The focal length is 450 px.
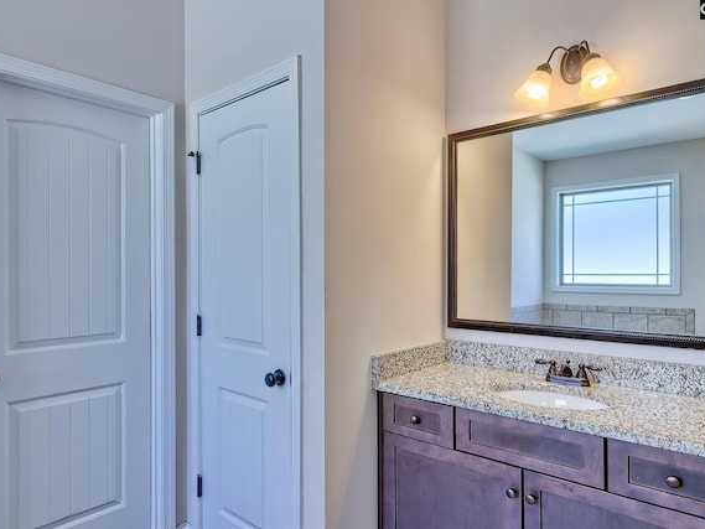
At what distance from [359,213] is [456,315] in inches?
29.6

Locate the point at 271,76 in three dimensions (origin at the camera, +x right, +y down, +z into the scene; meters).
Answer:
(-0.32, -0.74, 1.78)

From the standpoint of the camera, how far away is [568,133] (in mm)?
1870

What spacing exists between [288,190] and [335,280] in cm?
40

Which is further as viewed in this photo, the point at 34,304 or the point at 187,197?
the point at 187,197

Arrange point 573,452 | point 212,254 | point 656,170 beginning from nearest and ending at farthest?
point 573,452, point 656,170, point 212,254

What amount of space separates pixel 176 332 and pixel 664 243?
210 centimetres

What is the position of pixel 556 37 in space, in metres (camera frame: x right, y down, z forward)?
(0.83, -0.93, 1.87)

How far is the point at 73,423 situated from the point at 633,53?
2.67m

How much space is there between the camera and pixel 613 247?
181 centimetres

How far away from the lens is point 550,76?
1.86 m

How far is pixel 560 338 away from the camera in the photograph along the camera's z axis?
6.16 feet

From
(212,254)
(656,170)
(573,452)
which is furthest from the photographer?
(212,254)

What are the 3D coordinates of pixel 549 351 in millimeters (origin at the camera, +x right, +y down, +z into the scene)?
(812, 358, 1893)

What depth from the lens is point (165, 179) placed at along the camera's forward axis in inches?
84.4

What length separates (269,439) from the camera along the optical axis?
1796 mm

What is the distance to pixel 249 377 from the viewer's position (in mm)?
1894

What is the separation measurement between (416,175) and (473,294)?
613mm

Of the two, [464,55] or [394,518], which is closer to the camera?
[394,518]

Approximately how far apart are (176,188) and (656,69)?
2049mm

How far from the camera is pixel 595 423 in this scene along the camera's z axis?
1.32 meters

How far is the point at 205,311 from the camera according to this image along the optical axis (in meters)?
2.14
